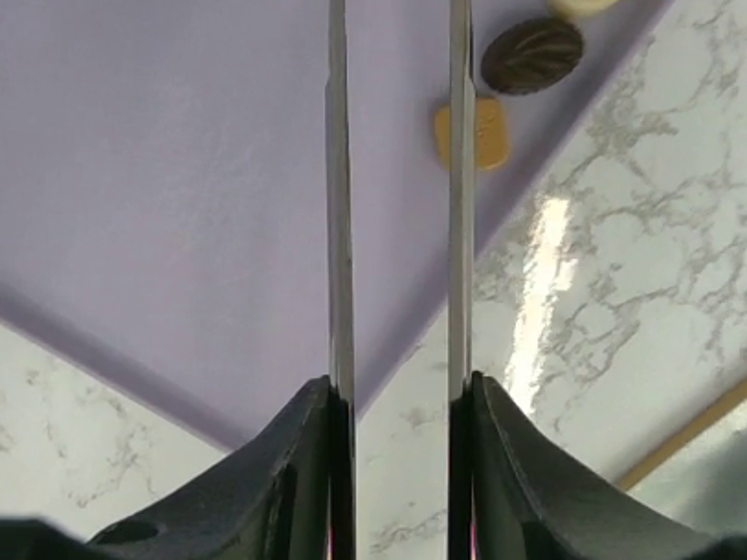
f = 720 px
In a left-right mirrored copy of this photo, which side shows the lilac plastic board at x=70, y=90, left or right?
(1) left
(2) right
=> (2)
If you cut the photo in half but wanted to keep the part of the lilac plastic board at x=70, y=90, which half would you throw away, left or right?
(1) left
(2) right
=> (2)
